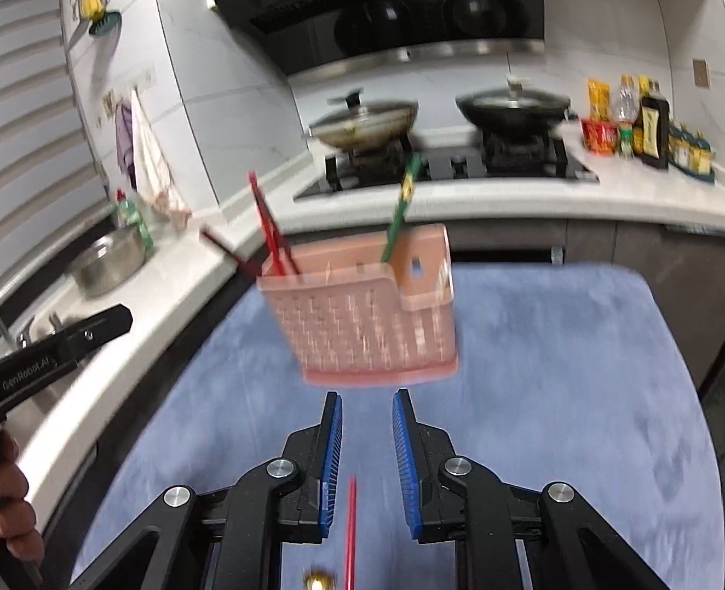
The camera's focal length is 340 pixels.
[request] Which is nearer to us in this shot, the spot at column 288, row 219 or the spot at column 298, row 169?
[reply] The spot at column 288, row 219
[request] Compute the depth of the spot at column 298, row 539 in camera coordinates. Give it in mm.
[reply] Roughly 62mm
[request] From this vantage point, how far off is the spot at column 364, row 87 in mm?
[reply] Roughly 1064mm
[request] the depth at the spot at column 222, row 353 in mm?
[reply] Roughly 487mm
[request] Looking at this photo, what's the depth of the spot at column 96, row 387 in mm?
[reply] Roughly 388mm
